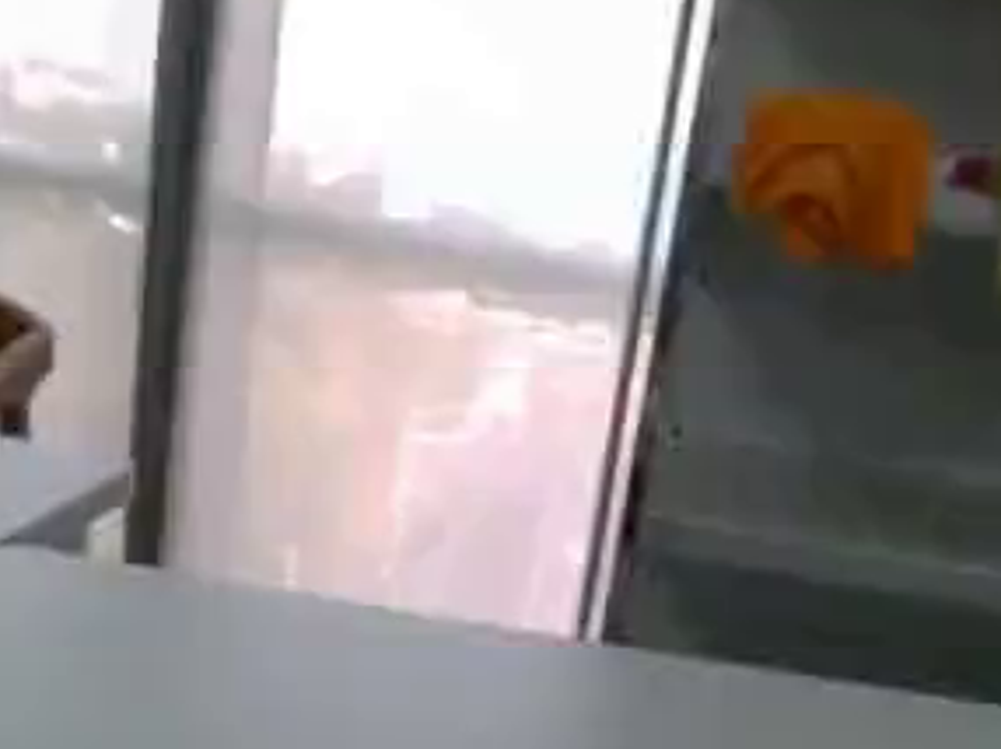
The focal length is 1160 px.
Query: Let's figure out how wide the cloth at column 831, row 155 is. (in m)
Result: 0.186
